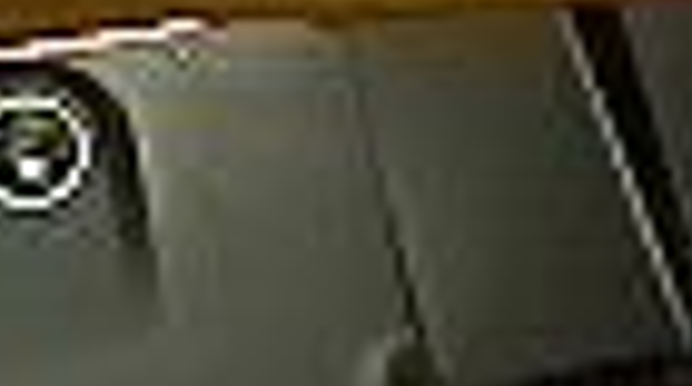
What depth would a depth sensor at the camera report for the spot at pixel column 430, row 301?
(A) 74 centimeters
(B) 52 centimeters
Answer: (B)
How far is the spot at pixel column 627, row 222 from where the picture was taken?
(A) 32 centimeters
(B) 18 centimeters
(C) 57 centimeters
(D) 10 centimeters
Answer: (C)
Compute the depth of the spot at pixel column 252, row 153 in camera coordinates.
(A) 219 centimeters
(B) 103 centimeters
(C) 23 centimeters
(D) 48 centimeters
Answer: (D)
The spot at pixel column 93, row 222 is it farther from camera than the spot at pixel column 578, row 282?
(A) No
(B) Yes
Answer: (A)
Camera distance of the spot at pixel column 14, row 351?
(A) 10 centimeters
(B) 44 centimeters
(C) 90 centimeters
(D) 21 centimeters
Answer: (B)
